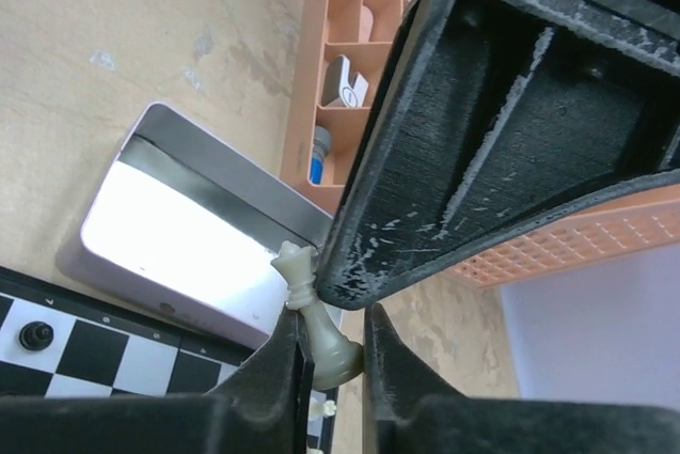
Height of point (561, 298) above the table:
2.7 in.
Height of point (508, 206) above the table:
10.3 in.
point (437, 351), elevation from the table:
0.0 in.
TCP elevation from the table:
7.9 in.
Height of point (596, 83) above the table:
11.3 in.
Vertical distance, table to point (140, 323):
0.6 in.
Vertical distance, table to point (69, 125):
0.0 in.
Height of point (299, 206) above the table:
1.6 in.
